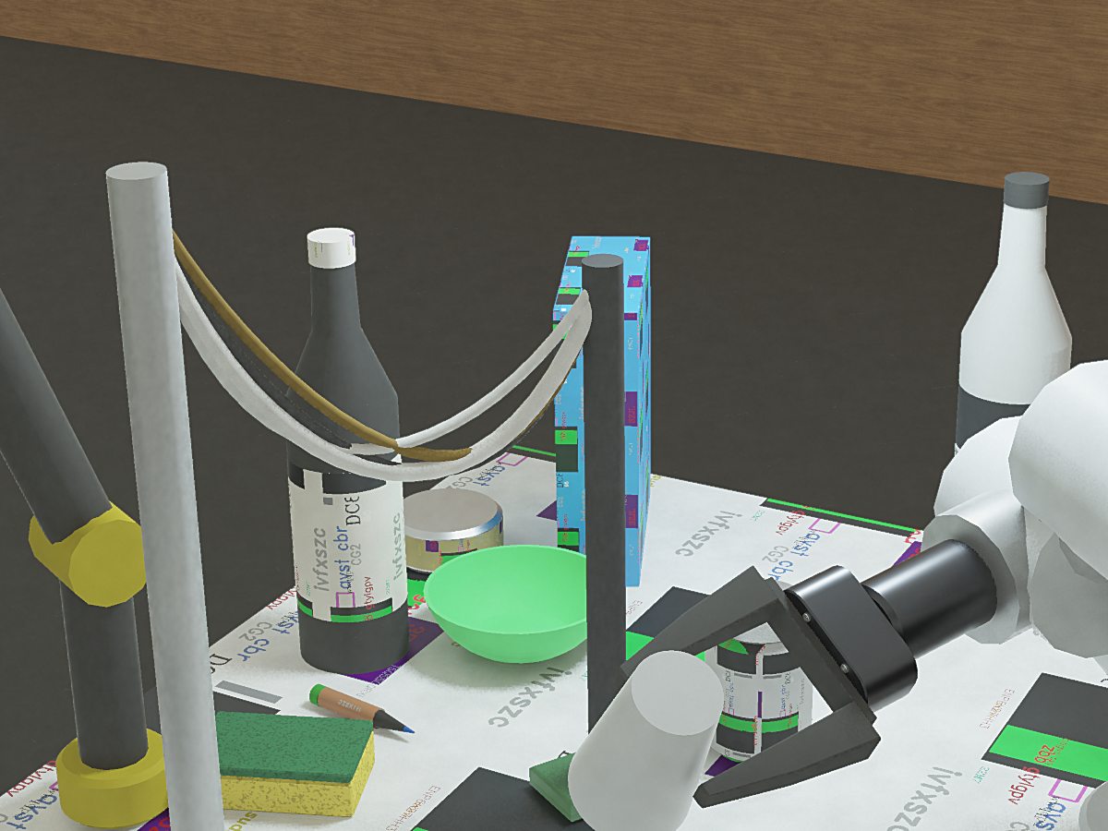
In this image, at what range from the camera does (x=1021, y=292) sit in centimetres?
155.6

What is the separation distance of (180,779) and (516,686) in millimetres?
342

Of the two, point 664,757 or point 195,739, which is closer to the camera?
point 664,757

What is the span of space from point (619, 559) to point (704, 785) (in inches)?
9.09

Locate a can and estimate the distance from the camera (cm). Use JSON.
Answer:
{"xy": [449, 526], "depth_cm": 167.1}

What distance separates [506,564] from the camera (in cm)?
162.1

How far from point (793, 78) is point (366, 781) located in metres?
4.184

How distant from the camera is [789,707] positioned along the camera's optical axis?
4.621 ft

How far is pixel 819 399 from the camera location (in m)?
4.087

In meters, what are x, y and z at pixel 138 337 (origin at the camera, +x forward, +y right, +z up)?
(1.131, -0.207, 0.039)

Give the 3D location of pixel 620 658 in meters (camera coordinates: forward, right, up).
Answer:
(1.364, 0.040, -0.146)

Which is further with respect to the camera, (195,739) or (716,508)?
(716,508)

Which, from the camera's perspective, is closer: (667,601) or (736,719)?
(736,719)

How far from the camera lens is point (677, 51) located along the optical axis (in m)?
5.552

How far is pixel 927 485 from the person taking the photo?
3743mm

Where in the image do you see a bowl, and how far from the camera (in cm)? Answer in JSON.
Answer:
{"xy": [511, 601], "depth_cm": 161.5}

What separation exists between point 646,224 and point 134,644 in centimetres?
373.6

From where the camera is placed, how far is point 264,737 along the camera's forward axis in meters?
1.409

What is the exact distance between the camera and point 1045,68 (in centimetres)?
506.3
